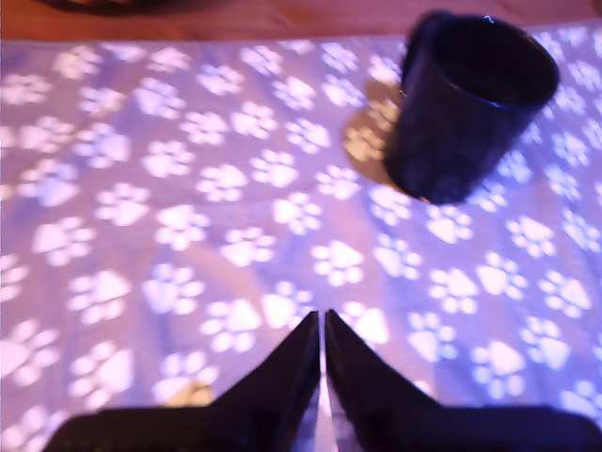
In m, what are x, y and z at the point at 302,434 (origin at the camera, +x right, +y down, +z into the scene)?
(0.000, 0.042, 0.087)

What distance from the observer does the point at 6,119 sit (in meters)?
0.300

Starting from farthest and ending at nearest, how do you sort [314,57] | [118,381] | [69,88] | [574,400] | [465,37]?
1. [314,57]
2. [69,88]
3. [465,37]
4. [574,400]
5. [118,381]

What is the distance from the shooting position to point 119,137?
30.3 centimetres

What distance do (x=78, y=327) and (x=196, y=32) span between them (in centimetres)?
26.7

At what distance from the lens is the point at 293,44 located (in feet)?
1.235

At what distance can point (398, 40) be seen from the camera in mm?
401

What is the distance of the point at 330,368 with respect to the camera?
0.104 m

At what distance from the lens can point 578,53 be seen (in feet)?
1.412

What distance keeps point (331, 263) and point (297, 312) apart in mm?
40

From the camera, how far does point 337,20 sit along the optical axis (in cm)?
40.9

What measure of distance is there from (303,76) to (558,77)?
0.622 ft

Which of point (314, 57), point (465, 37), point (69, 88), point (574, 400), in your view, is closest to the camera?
point (574, 400)

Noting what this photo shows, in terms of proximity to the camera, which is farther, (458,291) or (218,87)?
(218,87)

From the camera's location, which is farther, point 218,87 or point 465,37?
point 218,87

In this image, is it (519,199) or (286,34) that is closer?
(519,199)

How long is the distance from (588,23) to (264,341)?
0.495 meters

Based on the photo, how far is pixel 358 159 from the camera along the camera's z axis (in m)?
0.323

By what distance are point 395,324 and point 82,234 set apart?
0.201 metres

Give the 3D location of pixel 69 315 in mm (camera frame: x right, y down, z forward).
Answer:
(-131, 48, 238)

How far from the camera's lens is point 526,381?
0.829ft

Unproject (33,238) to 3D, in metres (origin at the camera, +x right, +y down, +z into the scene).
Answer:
(-0.163, 0.005, 0.258)

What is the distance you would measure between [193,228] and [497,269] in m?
0.205
